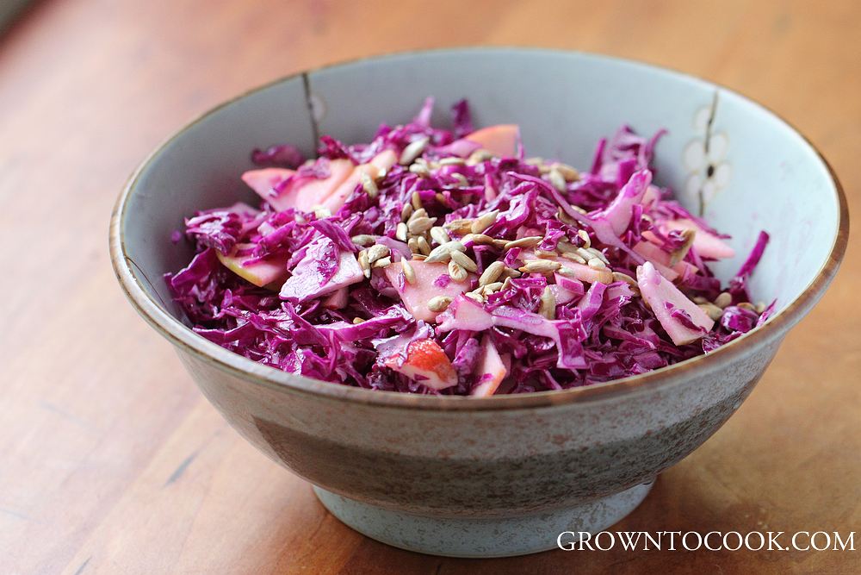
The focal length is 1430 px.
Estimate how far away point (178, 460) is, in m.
0.477
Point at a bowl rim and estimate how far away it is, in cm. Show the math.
Pixel: (461, 403)
Edges: (125, 289), (833, 278)
Apparent size = sqrt((833 - 125)**2 + (289 - 278)**2) = 708 px
Actual size ~ 18.6 cm
Distance = focal length * actual size / apparent size = 1430 * 18.6 / 708 = 37.6 cm
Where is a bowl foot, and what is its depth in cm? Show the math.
Pixel: (482, 527)
Edges: (332, 514), (645, 496)
Apparent size = sqrt((645 - 332)**2 + (514 - 496)**2) = 314 px
Actual size ~ 9.4 cm
Distance = focal length * actual size / apparent size = 1430 * 9.4 / 314 = 42.8 cm
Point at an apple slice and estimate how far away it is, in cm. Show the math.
Pixel: (424, 287)
Edges: (388, 280), (467, 290)
Apparent size = sqrt((467 - 388)**2 + (290 - 280)**2) = 80 px
Actual size ~ 2.3 cm
Distance = focal length * actual size / apparent size = 1430 * 2.3 / 80 = 41.1 cm
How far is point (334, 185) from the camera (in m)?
0.482
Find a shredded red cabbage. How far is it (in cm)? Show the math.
Pixel: (462, 266)
Edges: (170, 275), (751, 271)
Apparent size = sqrt((751 - 170)**2 + (275 - 271)**2) = 581 px
Actual size ~ 17.9 cm
Distance = focal length * actual size / apparent size = 1430 * 17.9 / 581 = 44.1 cm
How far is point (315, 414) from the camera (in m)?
0.376
